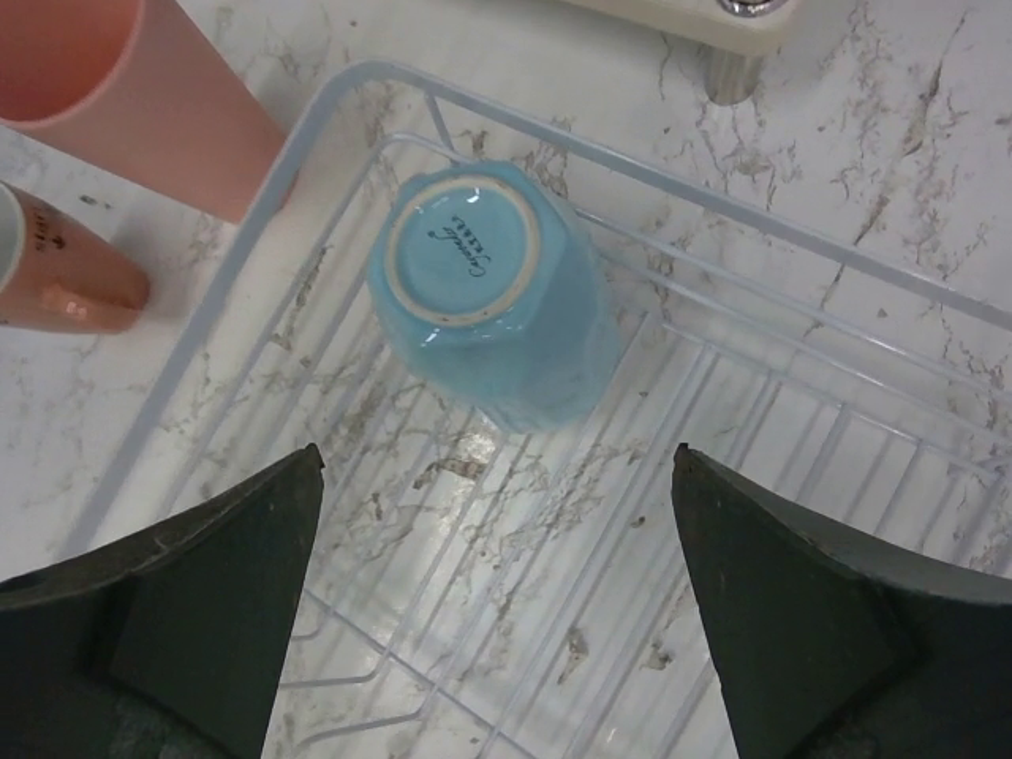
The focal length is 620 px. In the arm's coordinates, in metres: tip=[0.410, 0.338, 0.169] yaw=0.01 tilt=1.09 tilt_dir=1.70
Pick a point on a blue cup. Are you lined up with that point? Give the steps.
Blue cup: at (490, 301)
Going straight down, the gripper lands at: (570, 490)
Gap right in the image ≈ -0.005 m
Gap up in the image ≈ 0.047 m
Image right, in the arm's axes = (cos(yaw), sin(yaw)) = (cos(0.01), sin(0.01)) = (1.000, 0.010)
Image up, in the arm's axes = (-sin(yaw), cos(yaw)) = (-0.010, 1.000)
Move = gap right · image right + gap up · image up = -0.005 · (1.000, 0.010) + 0.047 · (-0.010, 1.000) = (-0.005, 0.047) m
New position = tip + move = (0.410, 0.338) + (-0.005, 0.047) = (0.405, 0.385) m
Length of the move = √((-0.005)² + 0.047²) = 0.047 m
Lined up (within 0.02 m)? 0.047 ≥ 0.02, so no
